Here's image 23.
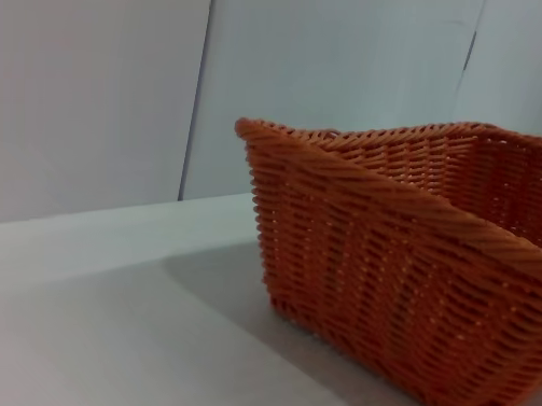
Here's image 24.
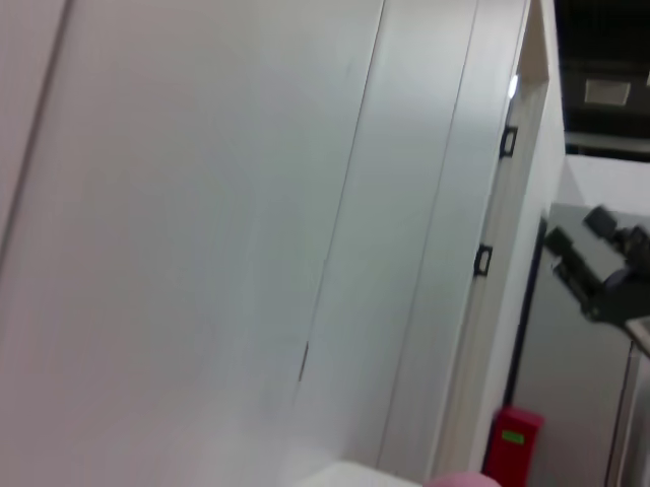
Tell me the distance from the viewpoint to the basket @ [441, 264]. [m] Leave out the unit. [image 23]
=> 0.326
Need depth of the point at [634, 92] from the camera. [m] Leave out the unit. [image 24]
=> 1.808
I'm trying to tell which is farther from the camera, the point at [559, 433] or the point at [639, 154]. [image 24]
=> point at [639, 154]
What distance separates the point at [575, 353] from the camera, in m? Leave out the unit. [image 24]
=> 0.915
